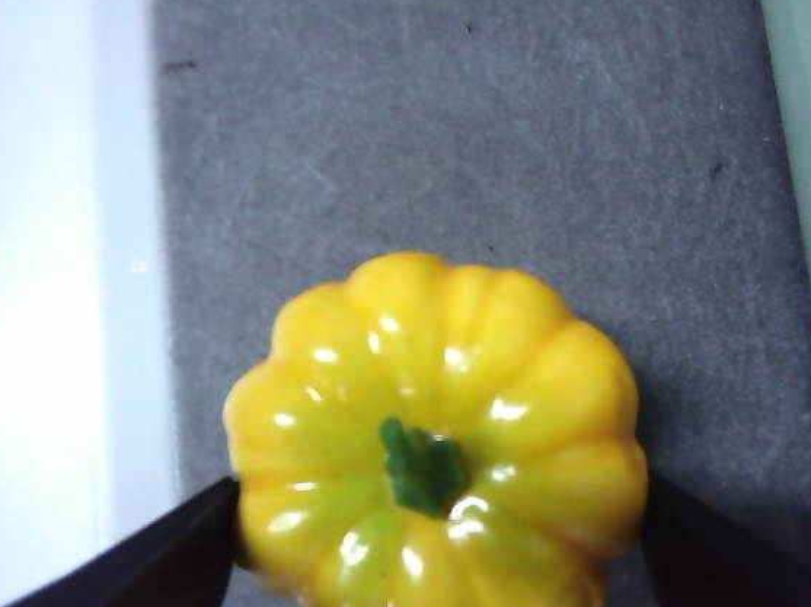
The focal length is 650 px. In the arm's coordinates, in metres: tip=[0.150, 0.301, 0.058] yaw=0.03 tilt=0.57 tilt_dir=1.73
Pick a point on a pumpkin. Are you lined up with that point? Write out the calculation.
Pumpkin: pixel (434, 466)
Spot straight below the gripper: (441, 497)
Offset right in the image ≈ 0.000 m
Offset up in the image ≈ 0.005 m
Image right, in the arm's axes = (cos(yaw), sin(yaw)) = (cos(0.03), sin(0.03)) = (1.000, 0.030)
Image up, in the arm's axes = (-sin(yaw), cos(yaw)) = (-0.030, 1.000)
Move = offset right × image right + offset up × image up = 0.000 × (1.000, 0.030) + 0.005 × (-0.030, 1.000) = (0.000, 0.005) m
Goal = tip + move = (0.150, 0.301) + (0.000, 0.005) = (0.150, 0.306) m
Length of the move = √(0.000² + 0.005²) = 0.005 m
Lined up (within 0.02 m)? 0.005 < 0.02, so yes
